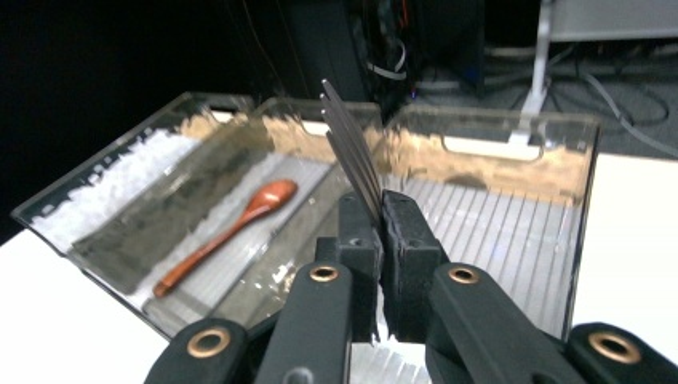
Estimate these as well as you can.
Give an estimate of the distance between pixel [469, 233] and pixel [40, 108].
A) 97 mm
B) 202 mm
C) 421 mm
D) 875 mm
D
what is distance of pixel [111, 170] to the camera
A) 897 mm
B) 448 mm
B
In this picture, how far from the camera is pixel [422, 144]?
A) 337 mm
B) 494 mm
A
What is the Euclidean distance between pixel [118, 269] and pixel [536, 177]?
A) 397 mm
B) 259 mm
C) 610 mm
A
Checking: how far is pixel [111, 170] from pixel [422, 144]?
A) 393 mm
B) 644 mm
A
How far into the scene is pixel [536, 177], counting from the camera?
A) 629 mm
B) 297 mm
B
